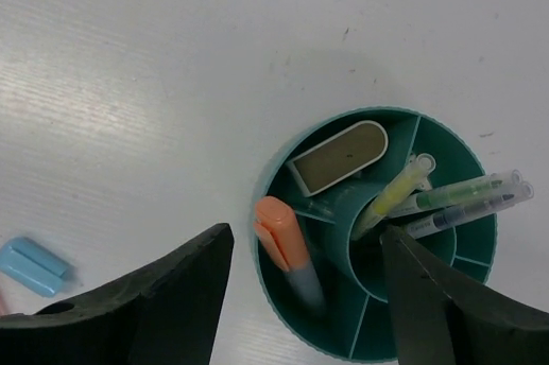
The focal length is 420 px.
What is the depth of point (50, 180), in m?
0.28
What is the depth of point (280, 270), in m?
0.25
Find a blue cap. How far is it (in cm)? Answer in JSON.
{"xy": [22, 259], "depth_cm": 26.6}
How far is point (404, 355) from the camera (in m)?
0.11
